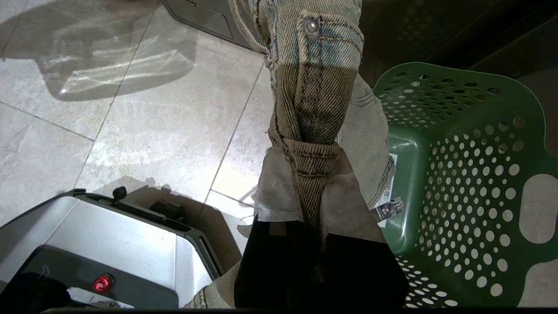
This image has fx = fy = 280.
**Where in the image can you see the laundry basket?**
461,183

